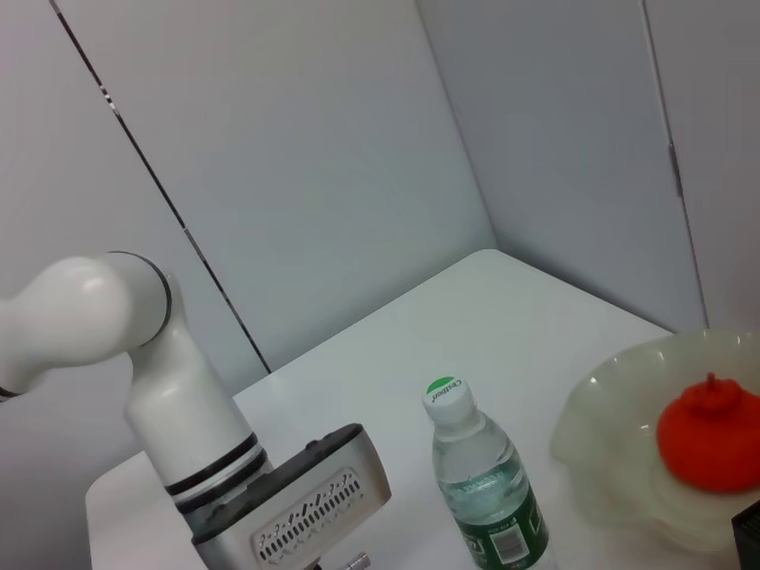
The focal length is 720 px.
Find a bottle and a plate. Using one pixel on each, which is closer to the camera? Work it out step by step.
Bottle: pixel (477, 481), depth ~ 47.8 cm
Plate: pixel (606, 445), depth ~ 58.8 cm
Comparison: 47.8 < 58.8
Answer: bottle
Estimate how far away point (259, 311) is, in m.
0.910
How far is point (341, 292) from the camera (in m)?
0.946
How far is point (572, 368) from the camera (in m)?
0.714
